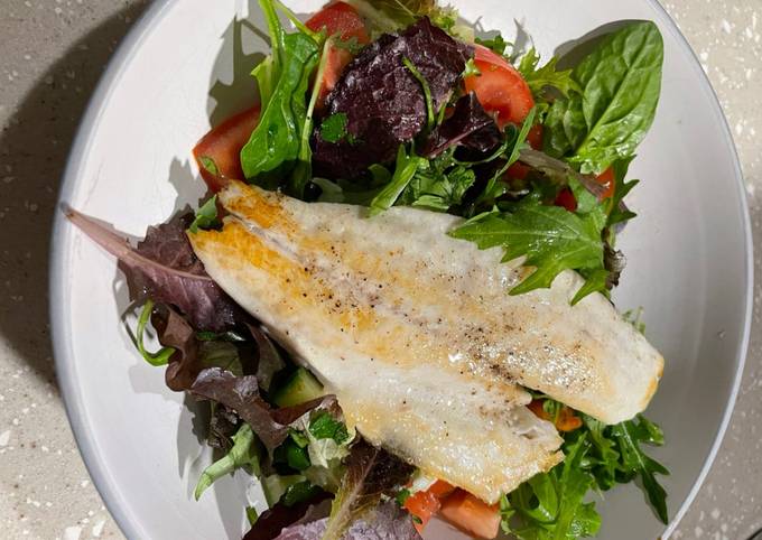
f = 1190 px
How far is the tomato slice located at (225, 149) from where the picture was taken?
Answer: 407 mm
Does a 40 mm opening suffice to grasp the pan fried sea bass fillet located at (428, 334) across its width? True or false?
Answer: false
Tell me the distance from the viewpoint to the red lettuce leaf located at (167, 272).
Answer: 391 mm
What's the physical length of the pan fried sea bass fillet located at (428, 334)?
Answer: 166 mm
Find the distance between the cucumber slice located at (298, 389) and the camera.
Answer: 418 mm
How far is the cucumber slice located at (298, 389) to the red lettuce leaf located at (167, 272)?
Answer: 64 mm
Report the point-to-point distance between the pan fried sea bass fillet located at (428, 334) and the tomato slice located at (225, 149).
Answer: 95 mm
